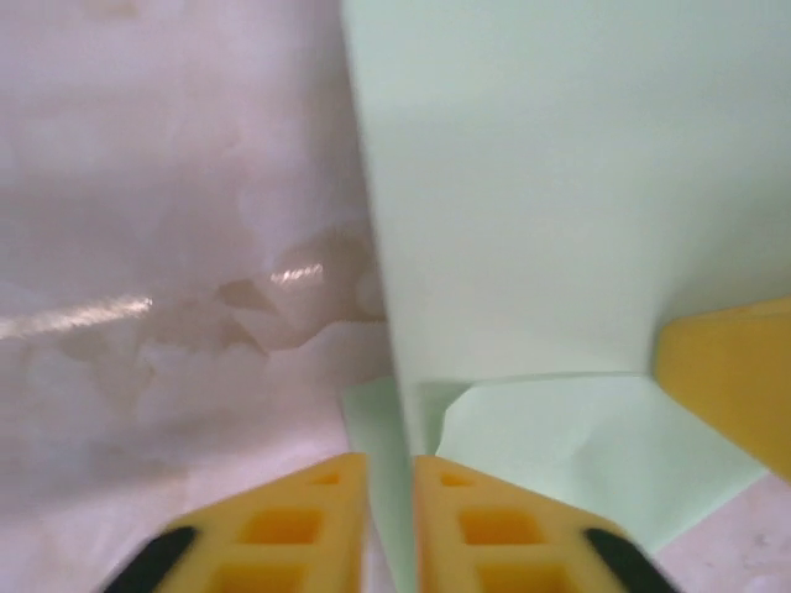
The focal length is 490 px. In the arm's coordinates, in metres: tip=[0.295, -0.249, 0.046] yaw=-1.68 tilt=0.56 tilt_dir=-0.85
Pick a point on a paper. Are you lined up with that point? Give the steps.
Paper: pixel (606, 445)
Spot straight below the gripper: (331, 420)
Offset right in the picture ≈ 0.068 m
Offset up in the picture ≈ -0.007 m
Picture right, in the arm's axes = (cos(yaw), sin(yaw)) = (cos(-1.68), sin(-1.68)) = (-0.109, -0.994)
Picture up, in the arm's axes = (-sin(yaw), cos(yaw)) = (0.994, -0.109)
Move = offset right × picture right + offset up × picture up = 0.068 × (-0.109, -0.994) + (-0.007) × (0.994, -0.109) = (-0.014, -0.067) m
New position = tip + move = (0.295, -0.249) + (-0.014, -0.067) = (0.281, -0.316) m
Distance to move = √((-0.014)² + (-0.067)²) = 0.068 m
Lined up (within 0.02 m)? 0.068 ≥ 0.02, so no
